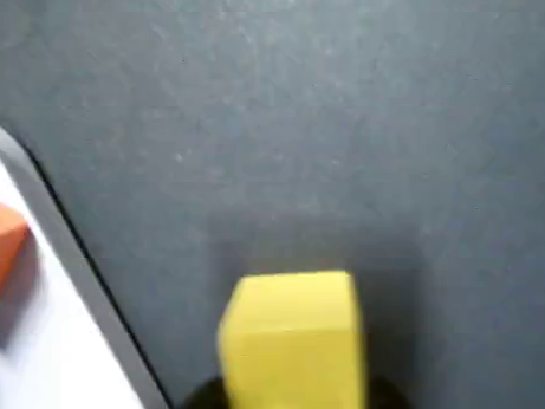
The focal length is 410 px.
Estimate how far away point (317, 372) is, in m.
0.071
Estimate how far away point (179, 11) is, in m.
0.076
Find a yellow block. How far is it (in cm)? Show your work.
Position in the image: (291, 346)
Edges: (221, 362), (362, 353)
Span in pixels = sqrt((362 - 221)^2 + (362 - 353)^2) = 141 px
Actual span: about 2.4 cm
Distance from the camera = focal length * actual span / span in pixels = 410 * 2.4 / 141 = 7.0 cm
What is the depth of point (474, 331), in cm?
9.3
